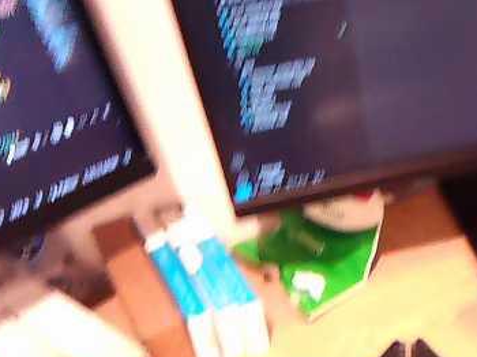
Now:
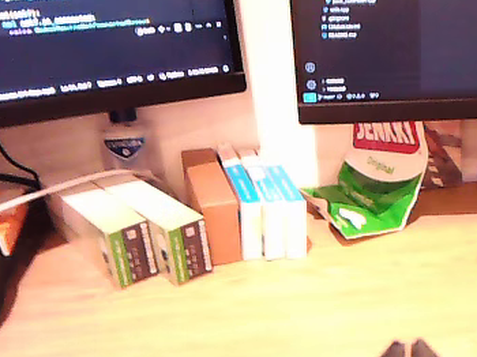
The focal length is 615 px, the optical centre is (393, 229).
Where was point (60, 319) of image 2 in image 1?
out of view
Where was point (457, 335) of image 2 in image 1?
out of view
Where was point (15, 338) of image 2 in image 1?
out of view
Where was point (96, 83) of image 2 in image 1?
out of view
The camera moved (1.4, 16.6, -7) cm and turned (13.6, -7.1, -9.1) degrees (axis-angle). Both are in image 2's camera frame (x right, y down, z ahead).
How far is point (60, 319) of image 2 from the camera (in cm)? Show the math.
Same point in image 1: out of view, so can't triangulate
Depth by eye ≈ 39.1 cm
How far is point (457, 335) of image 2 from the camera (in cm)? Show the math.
Same point in image 1: out of view, so can't triangulate
Depth by eye ≈ 37.0 cm
